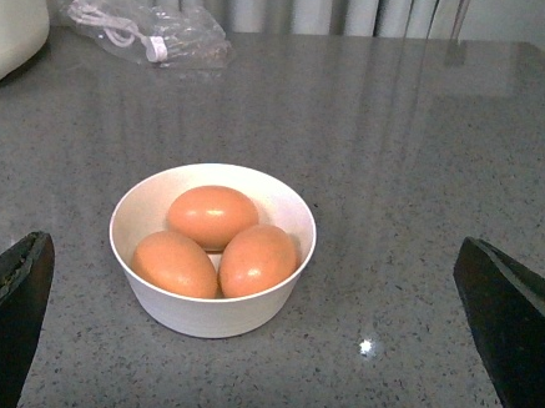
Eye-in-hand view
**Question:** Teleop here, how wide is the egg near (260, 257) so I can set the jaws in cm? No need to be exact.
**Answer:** 4 centimeters

